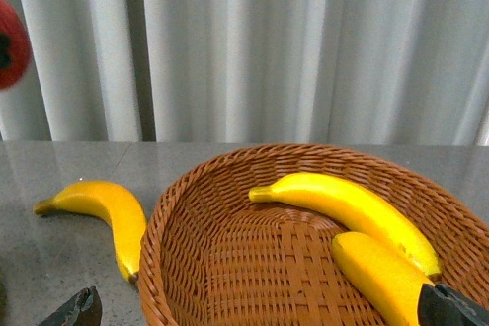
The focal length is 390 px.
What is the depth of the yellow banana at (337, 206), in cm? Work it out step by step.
True size ≈ 15.8 cm
Opposite edges: (277, 180), (431, 246)
Apparent size = sqrt((431 - 277)^2 + (246 - 180)^2) = 168 px
Depth = focal length * true size / apparent size = 390 * 15.8 / 168 = 36.7 cm
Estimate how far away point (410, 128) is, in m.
0.648
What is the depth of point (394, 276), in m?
0.276
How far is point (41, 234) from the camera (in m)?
0.408
